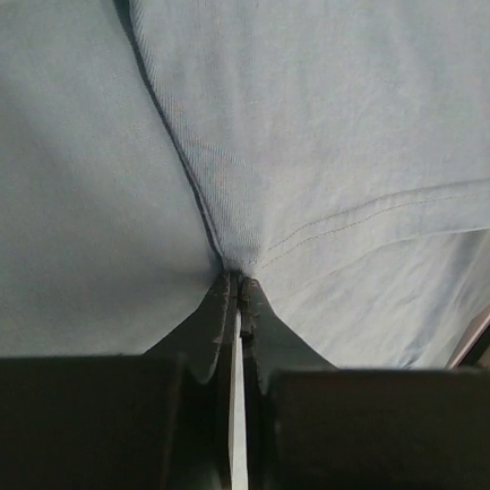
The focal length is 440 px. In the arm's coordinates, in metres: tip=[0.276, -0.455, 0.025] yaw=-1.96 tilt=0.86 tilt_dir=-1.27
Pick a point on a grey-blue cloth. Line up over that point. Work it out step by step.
Grey-blue cloth: at (346, 109)
Going straight down, the gripper lands at: (228, 283)
Offset right in the image ≈ 0.054 m
Offset up in the image ≈ 0.057 m
Image right, in the arm's axes = (cos(yaw), sin(yaw)) = (cos(-1.96), sin(-1.96)) = (-0.379, -0.925)
Image up, in the arm's axes = (-sin(yaw), cos(yaw)) = (0.925, -0.379)
Move = offset right × image right + offset up × image up = 0.054 × (-0.379, -0.925) + 0.057 × (0.925, -0.379) = (0.032, -0.072) m
Goal = tip + move = (0.276, -0.455) + (0.032, -0.072) = (0.308, -0.527) m
Distance to move = √(0.032² + (-0.072)²) = 0.079 m
Already lined up (within 0.02 m)? 0.079 ≥ 0.02, so no
